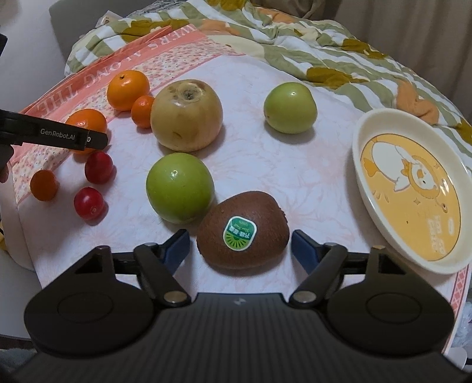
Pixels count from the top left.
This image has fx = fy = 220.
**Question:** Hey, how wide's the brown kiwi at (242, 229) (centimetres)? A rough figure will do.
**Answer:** 6cm

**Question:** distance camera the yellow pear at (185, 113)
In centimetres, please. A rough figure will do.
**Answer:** 18cm

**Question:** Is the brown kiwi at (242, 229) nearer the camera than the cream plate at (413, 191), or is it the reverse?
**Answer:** the brown kiwi

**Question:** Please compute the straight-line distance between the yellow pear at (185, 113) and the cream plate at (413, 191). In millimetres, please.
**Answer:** 245mm

